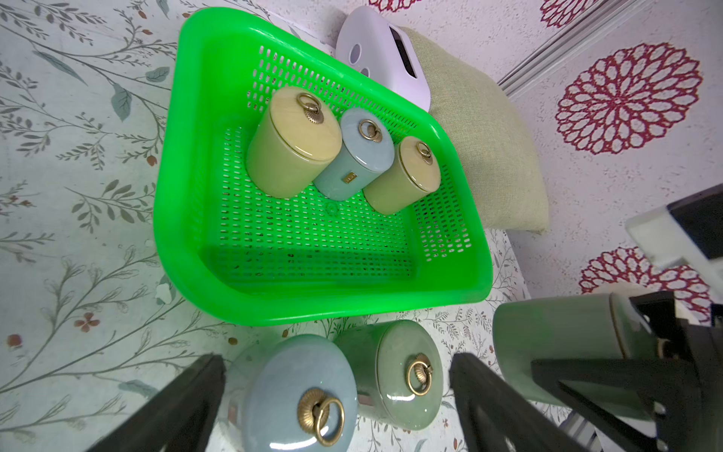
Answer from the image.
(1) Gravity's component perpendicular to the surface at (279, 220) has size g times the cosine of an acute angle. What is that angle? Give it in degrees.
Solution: roughly 2°
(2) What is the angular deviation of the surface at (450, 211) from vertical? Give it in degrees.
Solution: roughly 14°
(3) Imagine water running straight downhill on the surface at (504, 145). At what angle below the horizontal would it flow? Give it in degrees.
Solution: roughly 9°
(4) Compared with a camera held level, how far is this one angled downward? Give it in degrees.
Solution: roughly 45°
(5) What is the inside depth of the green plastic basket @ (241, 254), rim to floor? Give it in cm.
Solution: roughly 9.6 centimetres
